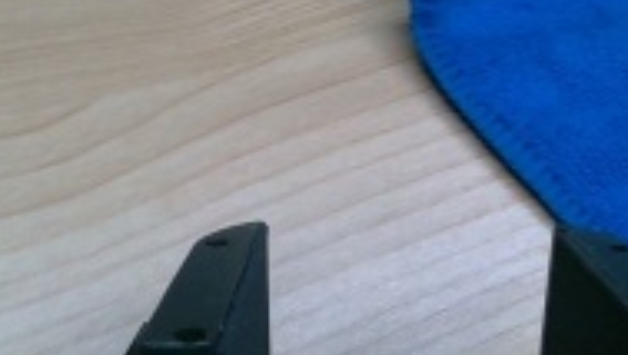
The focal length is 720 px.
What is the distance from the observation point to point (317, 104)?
16.0cm

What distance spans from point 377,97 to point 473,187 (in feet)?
0.10

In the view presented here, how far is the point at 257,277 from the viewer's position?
0.09 meters

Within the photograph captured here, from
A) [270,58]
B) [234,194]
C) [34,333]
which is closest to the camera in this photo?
[34,333]

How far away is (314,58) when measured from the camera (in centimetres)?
16.9

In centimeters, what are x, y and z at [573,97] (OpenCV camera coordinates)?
(5.9, -1.8, 16.4)

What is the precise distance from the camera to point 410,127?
0.16m

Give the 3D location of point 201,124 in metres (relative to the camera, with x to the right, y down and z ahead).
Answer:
(-0.023, -0.011, 0.153)

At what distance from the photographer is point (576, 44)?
0.17 meters

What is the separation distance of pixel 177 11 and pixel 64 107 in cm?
3.8

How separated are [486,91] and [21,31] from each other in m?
0.10

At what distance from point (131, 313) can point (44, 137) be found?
0.04m

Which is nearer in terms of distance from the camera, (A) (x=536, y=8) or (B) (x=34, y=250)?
(B) (x=34, y=250)

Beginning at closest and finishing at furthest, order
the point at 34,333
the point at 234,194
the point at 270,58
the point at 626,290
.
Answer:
the point at 626,290
the point at 34,333
the point at 234,194
the point at 270,58

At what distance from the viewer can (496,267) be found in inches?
5.45

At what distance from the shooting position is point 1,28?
164 mm

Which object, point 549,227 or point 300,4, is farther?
point 300,4

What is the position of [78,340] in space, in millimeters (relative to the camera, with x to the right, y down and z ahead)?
(-40, 28, 121)

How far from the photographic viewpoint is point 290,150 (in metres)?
0.15

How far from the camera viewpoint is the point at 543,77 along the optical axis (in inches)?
6.58

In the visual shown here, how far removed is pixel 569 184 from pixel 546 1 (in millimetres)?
57
